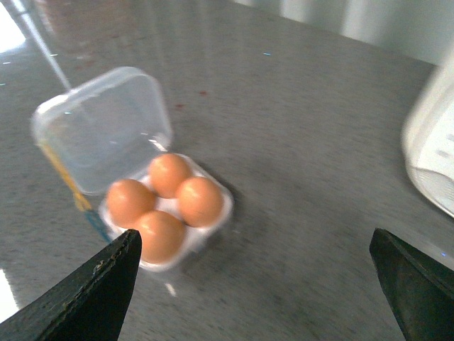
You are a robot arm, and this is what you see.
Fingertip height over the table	14.9 centimeters
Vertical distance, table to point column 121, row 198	5.5 centimeters
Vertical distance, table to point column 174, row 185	4.2 centimeters
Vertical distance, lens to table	24.1 centimeters
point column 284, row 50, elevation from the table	0.0 centimeters
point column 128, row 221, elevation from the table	3.9 centimeters
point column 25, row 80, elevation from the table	0.0 centimeters
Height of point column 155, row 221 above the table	5.3 centimeters
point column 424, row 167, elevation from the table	3.8 centimeters
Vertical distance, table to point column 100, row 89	13.2 centimeters
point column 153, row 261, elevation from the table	3.6 centimeters
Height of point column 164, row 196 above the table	3.2 centimeters
